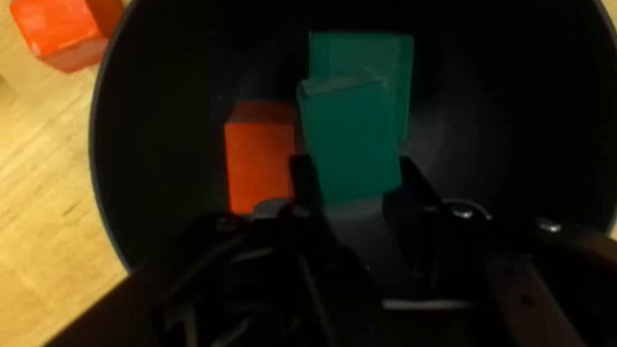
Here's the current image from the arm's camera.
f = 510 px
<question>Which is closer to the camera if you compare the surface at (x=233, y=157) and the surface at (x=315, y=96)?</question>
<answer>the surface at (x=315, y=96)</answer>
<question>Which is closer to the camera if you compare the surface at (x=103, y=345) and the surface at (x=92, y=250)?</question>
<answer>the surface at (x=103, y=345)</answer>
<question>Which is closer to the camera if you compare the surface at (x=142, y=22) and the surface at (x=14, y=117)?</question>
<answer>the surface at (x=142, y=22)</answer>
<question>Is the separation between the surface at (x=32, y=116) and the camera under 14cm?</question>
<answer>no</answer>
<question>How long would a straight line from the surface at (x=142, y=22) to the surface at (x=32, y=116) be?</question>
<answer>10.5cm</answer>
